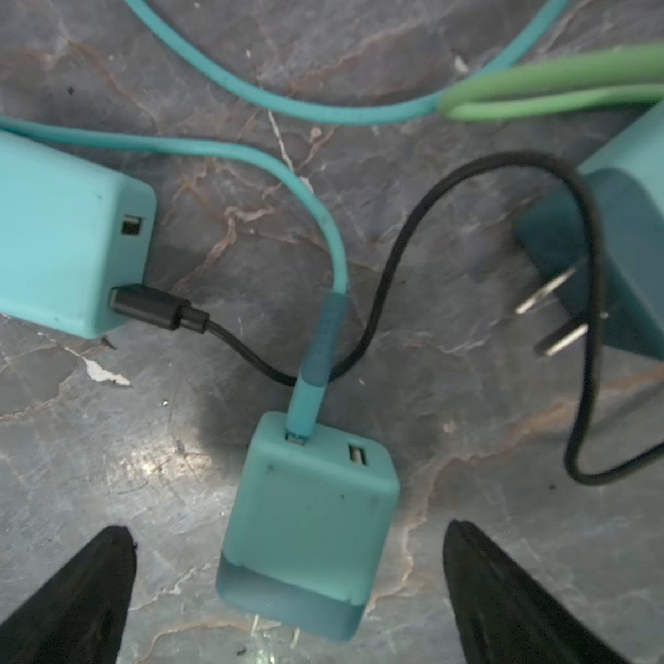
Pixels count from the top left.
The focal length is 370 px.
**Between the claim that the teal cube plug near x=320, y=489 is further left than the teal charger plug near x=43, y=219 and the claim that the teal charger plug near x=43, y=219 is further left than the teal cube plug near x=320, y=489, which is correct, the first claim or the second claim?**
the second claim

**To set a cup down right next to the teal charger plug near x=43, y=219, which side of the image should it go on, right or left?**
left

